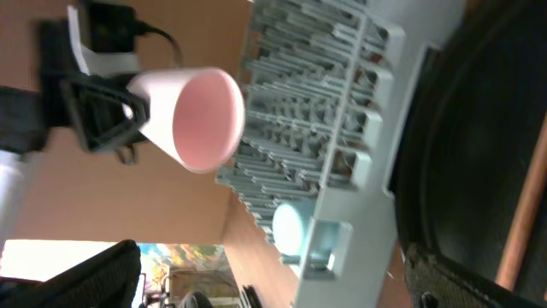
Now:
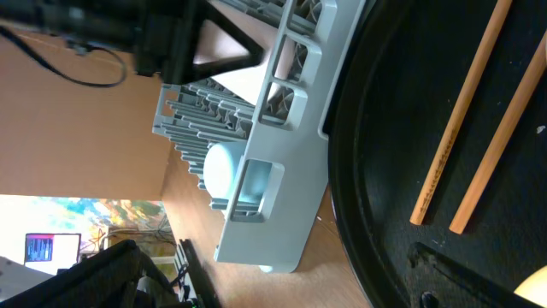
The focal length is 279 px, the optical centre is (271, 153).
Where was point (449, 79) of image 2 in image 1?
[519, 141]
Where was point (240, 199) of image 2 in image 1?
[311, 257]
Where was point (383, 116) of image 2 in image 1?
[450, 174]
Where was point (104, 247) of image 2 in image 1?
[165, 286]
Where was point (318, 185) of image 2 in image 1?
[386, 241]
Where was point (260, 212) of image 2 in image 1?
[331, 270]
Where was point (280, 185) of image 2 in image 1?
[349, 243]
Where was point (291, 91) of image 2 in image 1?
[353, 153]
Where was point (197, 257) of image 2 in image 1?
[260, 304]
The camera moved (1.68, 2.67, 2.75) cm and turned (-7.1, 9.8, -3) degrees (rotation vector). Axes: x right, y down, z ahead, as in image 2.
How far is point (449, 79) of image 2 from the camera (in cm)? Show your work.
In image 1: (519, 141)
Lens distortion: small
With the camera's turn undone = (519, 141) rotated by (7.1, -9.8, 3) degrees = (447, 120)
Shift in y = 120 − 79 = 41 px
Pixels from centre = 120 − 153 = -33 px
Depth = (focal length × move down − pixels from centre × move ahead) ÷ shift = (279 × 2.67 − (-33) × 2.75) ÷ 41 = (744.93 − (-90.75)) ÷ 41 = 835.68 ÷ 41 = 20.4 cm
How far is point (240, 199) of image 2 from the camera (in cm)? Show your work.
In image 1: (311, 257)
Lens distortion: small
With the camera's turn undone = (311, 257) rotated by (7.1, -9.8, 3) degrees = (258, 219)
Shift in y = 219 − 199 = 20 px
Pixels from centre = 219 − 153 = 66 px
Depth = (focal length × move down − pixels from centre × move ahead) ÷ shift = (279 × 2.67 − 66 × 2.75) ÷ 20 = (744.93 − 181.5) ÷ 20 = 563.43 ÷ 20 = 28.2 cm
